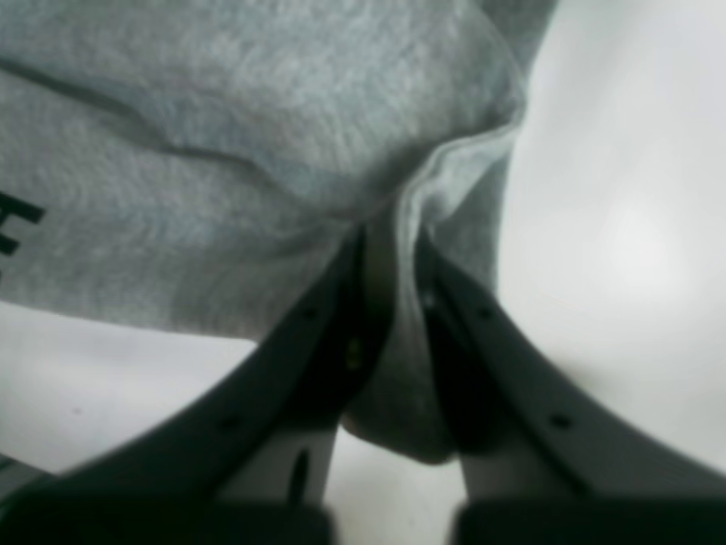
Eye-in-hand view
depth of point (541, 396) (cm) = 6.2
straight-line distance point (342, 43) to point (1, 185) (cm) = 12.8
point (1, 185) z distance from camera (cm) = 15.3
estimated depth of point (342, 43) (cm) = 12.2
